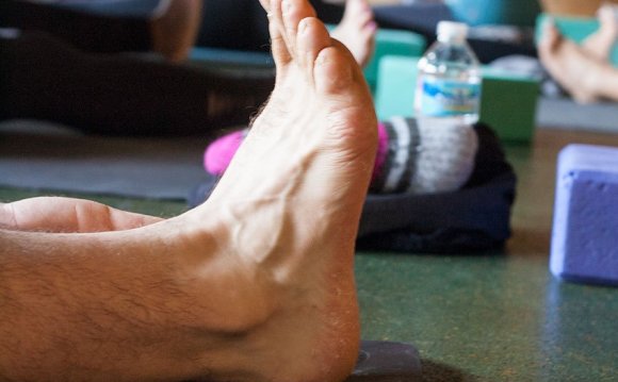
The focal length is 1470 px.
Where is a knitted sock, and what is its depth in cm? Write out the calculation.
Position in the image: (395, 155)
Edge pixels: (204, 155), (474, 155)
Size in the image = 474 - 204 = 270 px
Physical size ≈ 23.0 cm
Depth = focal length * physical size / size in the image = 1470 * 23.0 / 270 = 125.2 cm
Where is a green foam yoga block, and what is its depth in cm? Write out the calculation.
Position in the image: (494, 101)
Edge pixels: (379, 82), (535, 110)
Size in the image = sqrt((535 - 379)^2 + (110 - 82)^2) = 158 px
Physical size ≈ 20.3 cm
Depth = focal length * physical size / size in the image = 1470 * 20.3 / 158 = 188.9 cm
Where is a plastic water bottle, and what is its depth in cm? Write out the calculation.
Position in the image: (449, 79)
Edge pixels: (445, 122), (453, 21)
Size in the image = sqrt((453 - 445)^2 + (122 - 21)^2) = 101 px
Physical size ≈ 10.4 cm
Depth = focal length * physical size / size in the image = 1470 * 10.4 / 101 = 151.4 cm
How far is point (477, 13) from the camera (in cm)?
272.6
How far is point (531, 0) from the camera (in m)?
2.793
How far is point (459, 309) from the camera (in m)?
1.098
